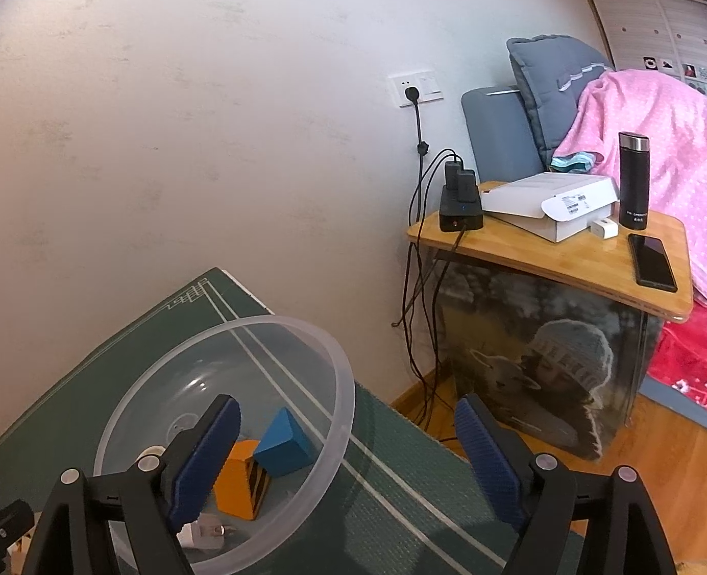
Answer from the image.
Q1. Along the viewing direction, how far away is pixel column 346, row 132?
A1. 24.6 inches

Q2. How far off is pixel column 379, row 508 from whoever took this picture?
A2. 5.3 inches

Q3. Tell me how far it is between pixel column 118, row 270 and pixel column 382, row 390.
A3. 28.9 inches

